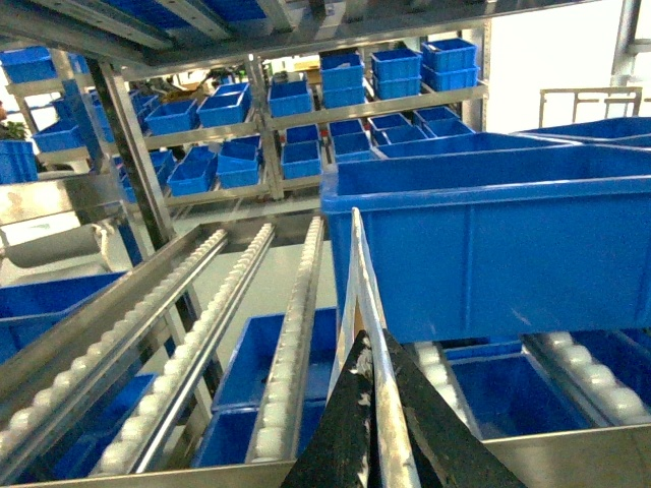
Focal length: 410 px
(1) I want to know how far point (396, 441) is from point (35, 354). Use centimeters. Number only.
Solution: 69.4
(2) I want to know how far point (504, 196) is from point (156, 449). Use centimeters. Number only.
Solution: 44.1
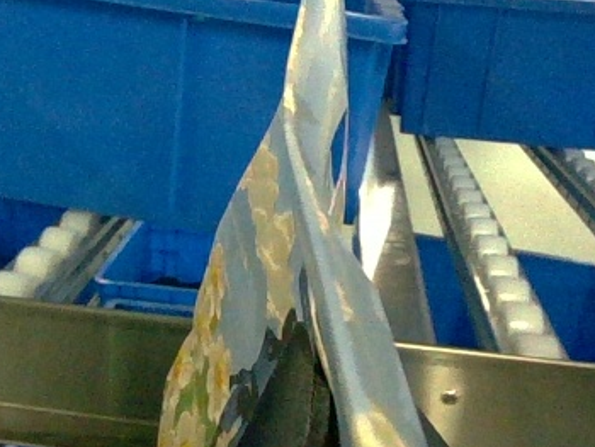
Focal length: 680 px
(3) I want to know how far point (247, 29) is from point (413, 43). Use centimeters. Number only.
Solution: 38.8
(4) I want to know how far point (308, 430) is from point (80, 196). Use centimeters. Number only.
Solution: 44.5
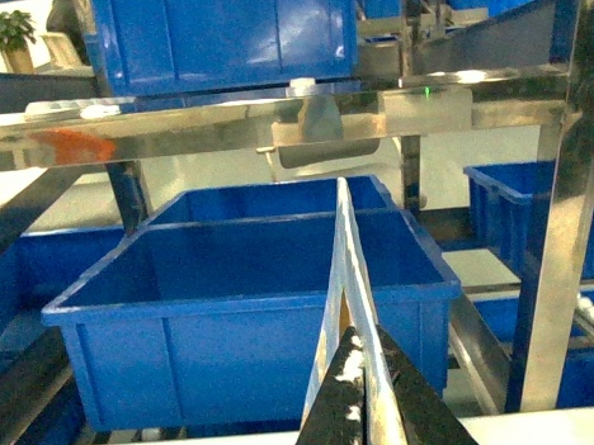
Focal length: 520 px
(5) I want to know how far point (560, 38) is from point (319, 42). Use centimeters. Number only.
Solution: 33.3
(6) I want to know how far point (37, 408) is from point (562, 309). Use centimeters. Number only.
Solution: 69.5
